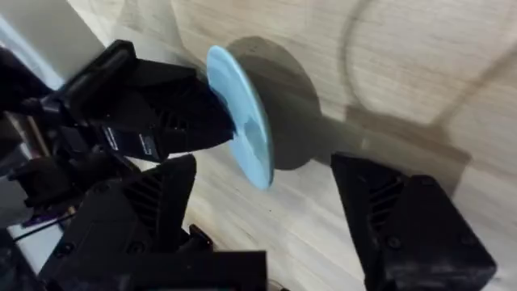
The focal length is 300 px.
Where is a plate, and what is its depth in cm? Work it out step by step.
Location: (243, 121)
Edge pixels: (220, 47), (266, 187)
Span in the image = √((266 − 220)² + (187 − 47)²) = 147 px
True span ≈ 10.3 cm
Distance = focal length × true span / span in the image = 300 × 10.3 / 147 = 21.0 cm
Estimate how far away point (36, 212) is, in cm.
44.2
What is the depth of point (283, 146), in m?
0.246
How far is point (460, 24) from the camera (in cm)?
13.6
